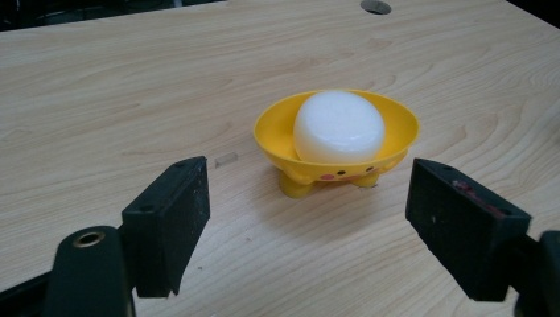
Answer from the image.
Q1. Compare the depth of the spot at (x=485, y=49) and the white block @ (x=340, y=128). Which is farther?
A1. the spot at (x=485, y=49)

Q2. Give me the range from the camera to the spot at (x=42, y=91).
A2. around 11.2 inches

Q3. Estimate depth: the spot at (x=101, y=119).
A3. around 10.6 inches

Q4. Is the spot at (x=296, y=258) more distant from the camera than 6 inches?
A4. yep

